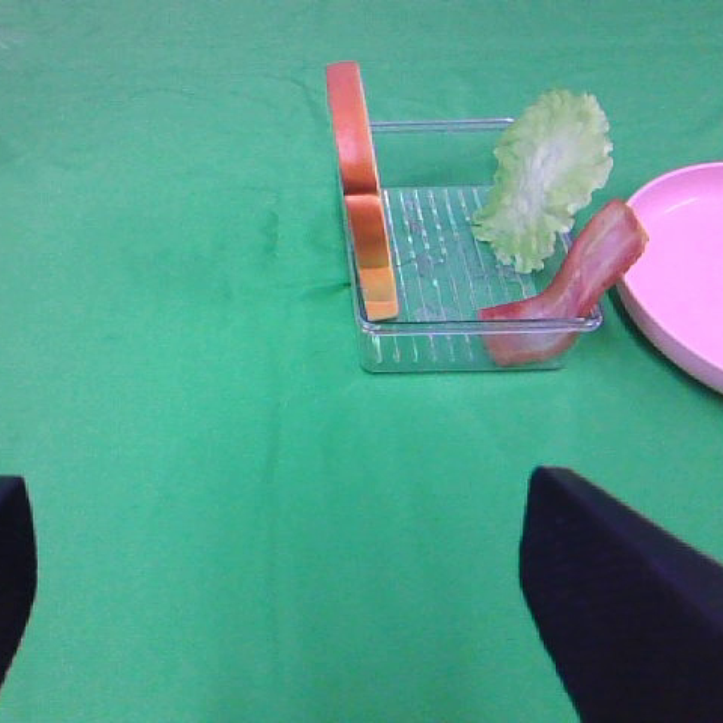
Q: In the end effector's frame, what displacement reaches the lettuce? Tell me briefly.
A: About 18.1cm right, 0.5cm up and 37.4cm forward.
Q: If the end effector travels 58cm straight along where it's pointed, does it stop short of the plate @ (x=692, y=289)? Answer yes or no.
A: No
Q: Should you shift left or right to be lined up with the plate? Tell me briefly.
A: Hmm, right.
